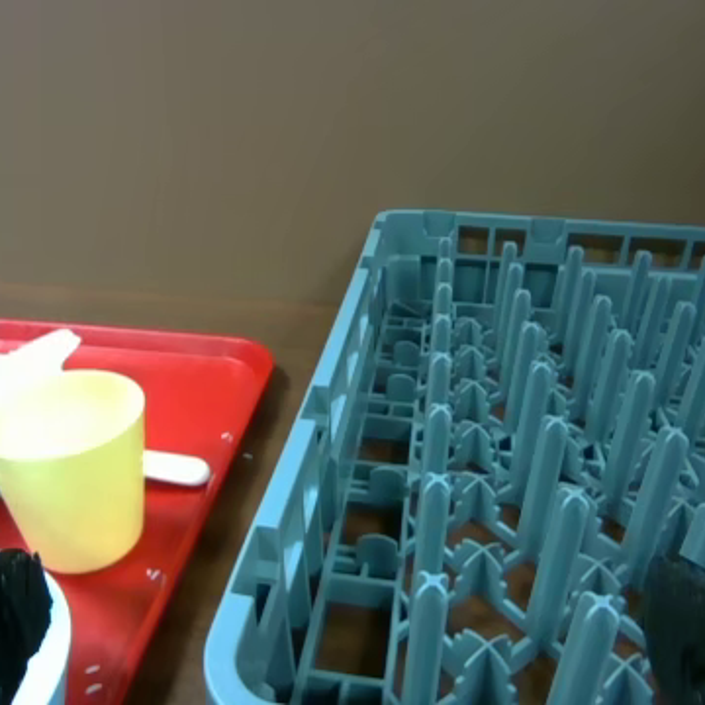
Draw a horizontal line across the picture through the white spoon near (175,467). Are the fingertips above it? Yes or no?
No.
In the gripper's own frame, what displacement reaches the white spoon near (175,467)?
10.0 cm to the left; 15.0 cm down; 24.4 cm forward.
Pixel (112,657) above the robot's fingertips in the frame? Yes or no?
No.
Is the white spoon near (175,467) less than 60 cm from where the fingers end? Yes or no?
Yes.
